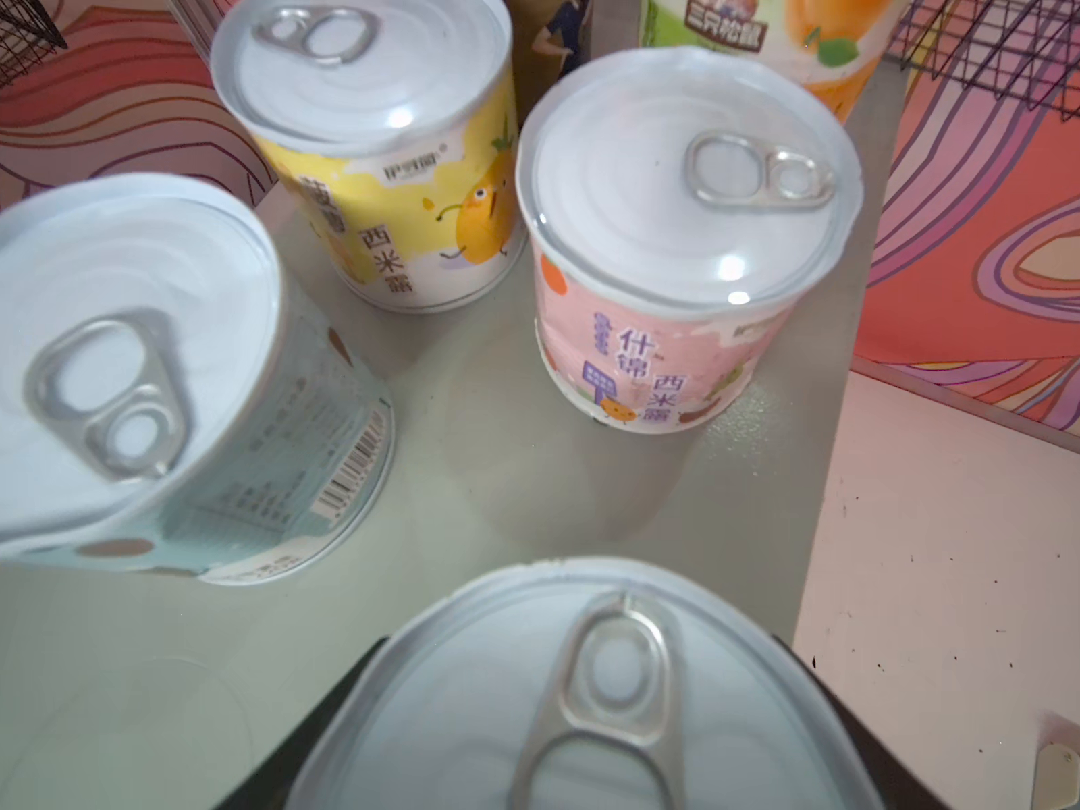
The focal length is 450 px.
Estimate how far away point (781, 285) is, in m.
0.091
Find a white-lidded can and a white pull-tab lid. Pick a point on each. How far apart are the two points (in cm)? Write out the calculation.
White-lidded can: at (171, 426), depth ≈ 7.9 cm
White pull-tab lid: at (341, 79), depth ≈ 11.4 cm
Difference across the image ≈ 8.1 cm
Depth difference = 11.4 - 7.9 = 3.5 cm
Straight-line distance = sqrt(difference across the image^2 + depth difference^2) = sqrt(8.1^2 + 3.5^2) = 8.8 cm
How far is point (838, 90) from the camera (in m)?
0.126
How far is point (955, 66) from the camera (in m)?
0.328
